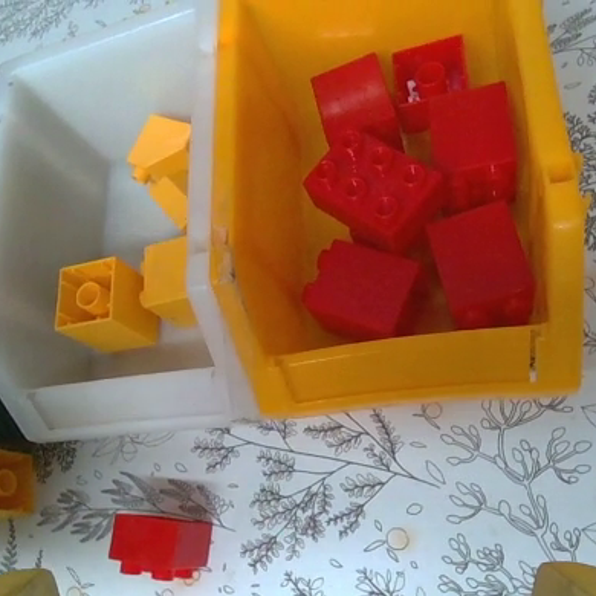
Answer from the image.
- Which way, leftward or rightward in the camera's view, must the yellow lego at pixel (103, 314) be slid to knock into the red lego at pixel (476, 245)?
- Rightward.
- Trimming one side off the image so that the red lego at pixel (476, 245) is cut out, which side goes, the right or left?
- Right.
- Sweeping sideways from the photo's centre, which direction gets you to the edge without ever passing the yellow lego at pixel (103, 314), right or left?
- Right.
